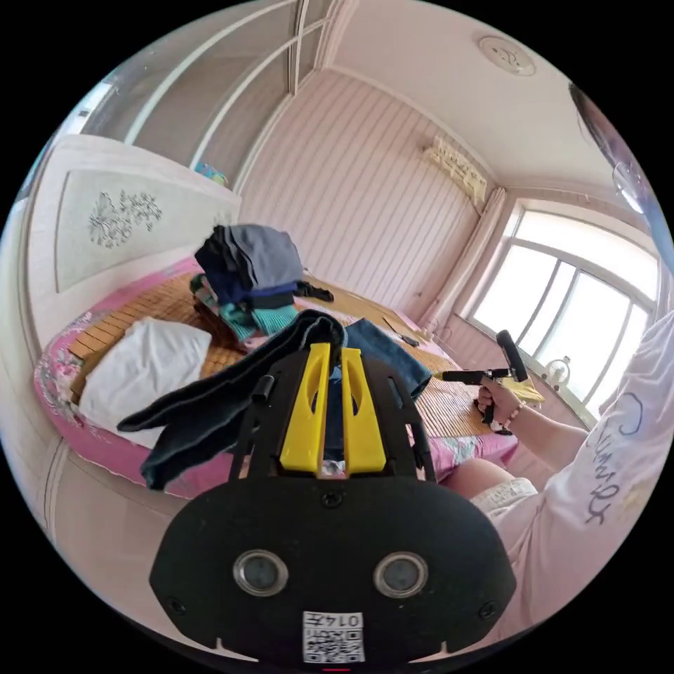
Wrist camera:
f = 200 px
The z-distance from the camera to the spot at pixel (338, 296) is 182 cm.
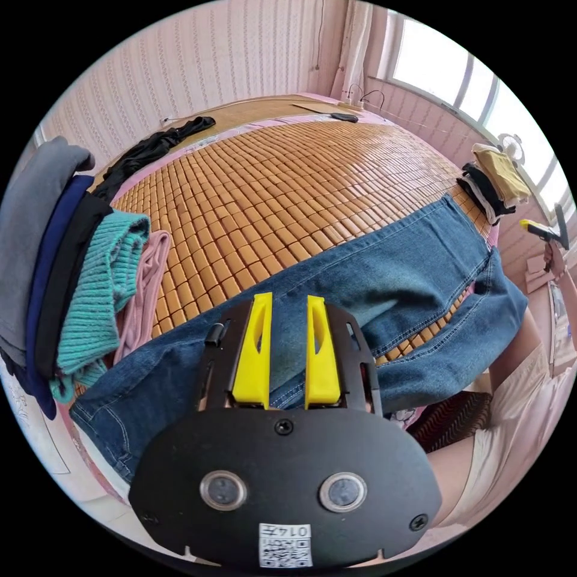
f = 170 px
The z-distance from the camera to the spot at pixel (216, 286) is 25 cm.
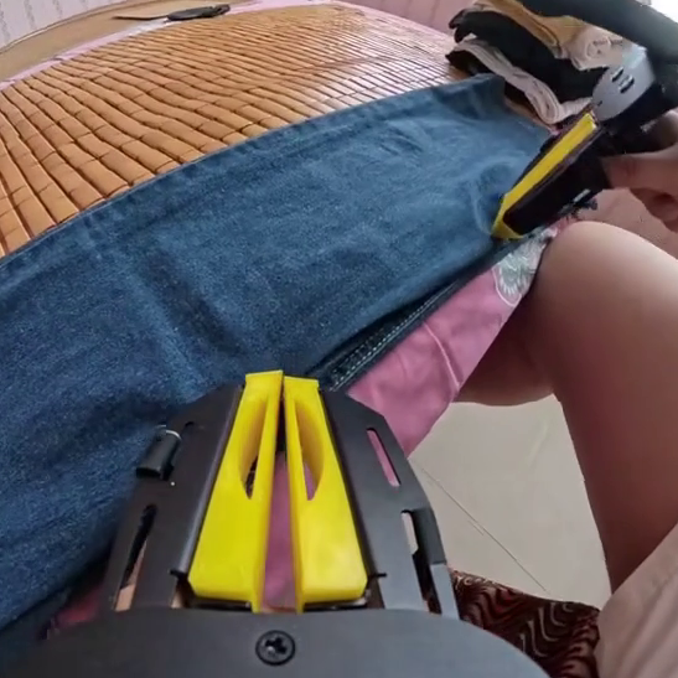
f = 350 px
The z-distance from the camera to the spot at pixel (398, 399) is 21 cm.
